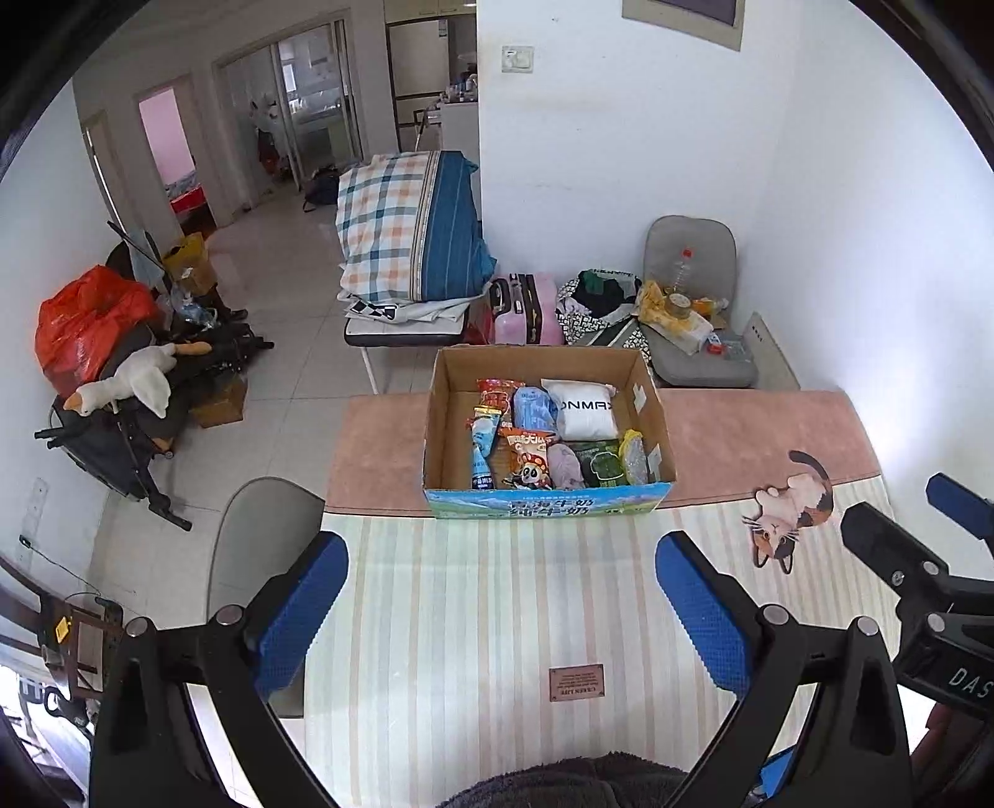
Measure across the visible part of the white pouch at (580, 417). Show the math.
Physical size ≈ 10.0 cm
Opposite edges: (578, 381), (582, 441)
Apparent size = sqrt((582 - 578)^2 + (441 - 381)^2) = 60 px
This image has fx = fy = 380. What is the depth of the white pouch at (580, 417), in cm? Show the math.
Distance = focal length * physical size / apparent size = 380 * 10.0 / 60 = 63.3 cm
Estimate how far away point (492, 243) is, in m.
1.227
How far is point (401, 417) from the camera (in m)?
0.661
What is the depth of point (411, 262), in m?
1.124
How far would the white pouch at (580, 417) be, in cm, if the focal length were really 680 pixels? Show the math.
Distance = focal length * physical size / apparent size = 680 * 10.0 / 60 = 113.3 cm
